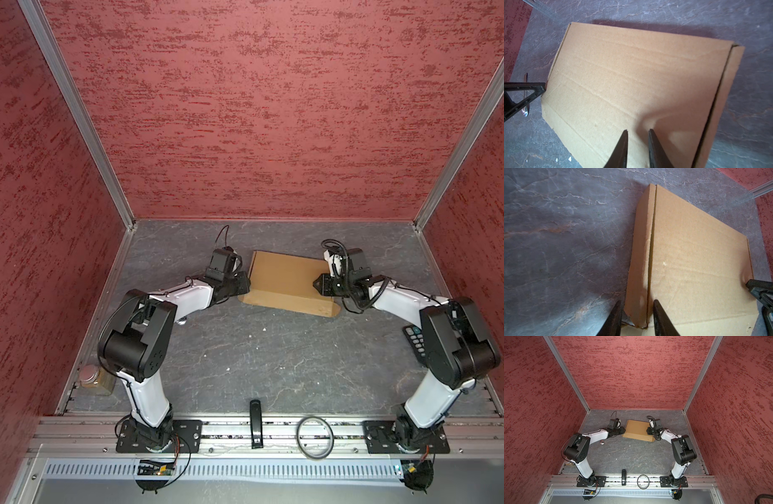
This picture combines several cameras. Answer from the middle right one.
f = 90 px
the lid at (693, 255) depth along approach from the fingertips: 0.057 meters
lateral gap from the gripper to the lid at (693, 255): 0.081 meters to the right
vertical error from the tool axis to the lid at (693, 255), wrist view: 0.021 meters up
